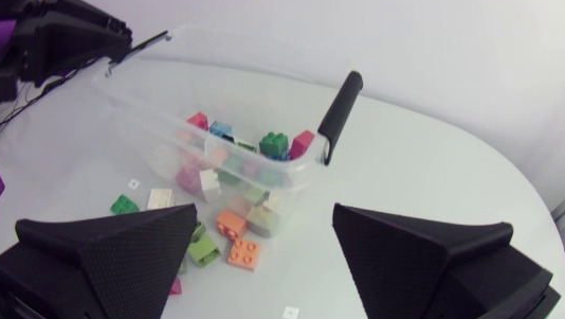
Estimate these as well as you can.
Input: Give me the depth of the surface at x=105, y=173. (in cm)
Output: Depth: 33.6 cm.
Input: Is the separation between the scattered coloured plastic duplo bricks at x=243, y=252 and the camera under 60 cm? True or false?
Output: True
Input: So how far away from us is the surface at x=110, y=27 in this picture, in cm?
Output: About 16.1 cm from the camera.
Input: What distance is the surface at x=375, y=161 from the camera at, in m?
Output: 0.390 m, roughly.
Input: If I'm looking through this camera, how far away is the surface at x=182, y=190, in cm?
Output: About 33.2 cm.
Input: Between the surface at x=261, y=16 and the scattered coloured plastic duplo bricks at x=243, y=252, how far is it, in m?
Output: That's roughly 0.464 m.
